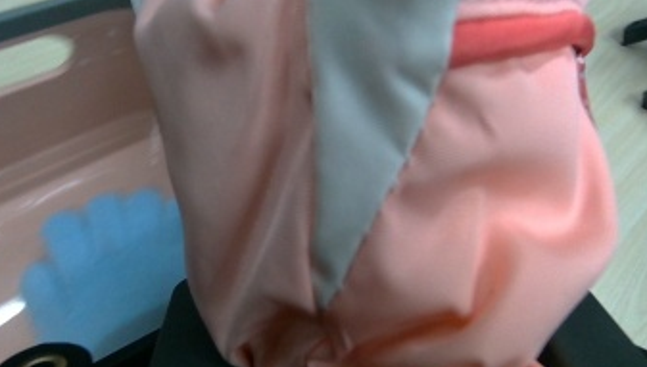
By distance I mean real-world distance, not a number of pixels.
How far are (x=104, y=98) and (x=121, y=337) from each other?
132 millimetres

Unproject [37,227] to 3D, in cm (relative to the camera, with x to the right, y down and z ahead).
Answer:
(-15.6, 2.4, 22.3)

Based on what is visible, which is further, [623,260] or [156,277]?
[623,260]

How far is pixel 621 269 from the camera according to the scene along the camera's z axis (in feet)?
1.016

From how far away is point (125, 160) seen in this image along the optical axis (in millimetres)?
252

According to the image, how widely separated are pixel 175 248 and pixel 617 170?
361 millimetres

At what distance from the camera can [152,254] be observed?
23.1 centimetres

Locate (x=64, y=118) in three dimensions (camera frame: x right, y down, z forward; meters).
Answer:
(-0.144, -0.036, 0.230)

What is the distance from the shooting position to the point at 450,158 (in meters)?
0.057

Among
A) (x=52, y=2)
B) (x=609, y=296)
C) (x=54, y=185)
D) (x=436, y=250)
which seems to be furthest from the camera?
(x=609, y=296)

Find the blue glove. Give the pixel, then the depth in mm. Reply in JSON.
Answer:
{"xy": [104, 260], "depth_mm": 223}

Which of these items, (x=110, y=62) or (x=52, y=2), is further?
(x=110, y=62)

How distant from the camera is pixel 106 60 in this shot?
0.723 feet

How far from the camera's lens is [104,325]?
21.0cm

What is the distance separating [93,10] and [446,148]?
203 mm

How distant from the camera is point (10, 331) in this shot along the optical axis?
0.199 metres

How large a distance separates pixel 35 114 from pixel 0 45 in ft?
0.150

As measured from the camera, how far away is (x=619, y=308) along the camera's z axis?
29.4cm
